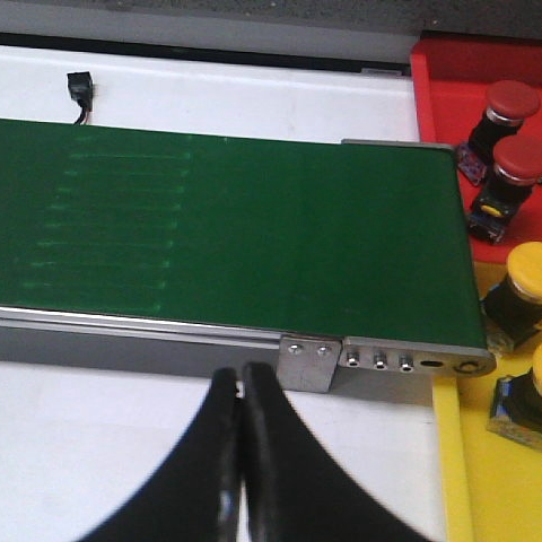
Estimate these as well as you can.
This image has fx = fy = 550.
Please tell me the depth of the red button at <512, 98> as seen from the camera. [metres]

0.400 metres from the camera.

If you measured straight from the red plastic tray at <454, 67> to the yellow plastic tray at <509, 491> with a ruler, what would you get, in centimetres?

Close to 36.9 centimetres.

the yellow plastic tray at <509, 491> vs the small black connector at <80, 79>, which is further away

The small black connector is deeper.

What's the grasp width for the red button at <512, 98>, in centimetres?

I'd say 3.6 centimetres.

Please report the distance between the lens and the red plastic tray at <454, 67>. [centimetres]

Close to 51.5 centimetres.

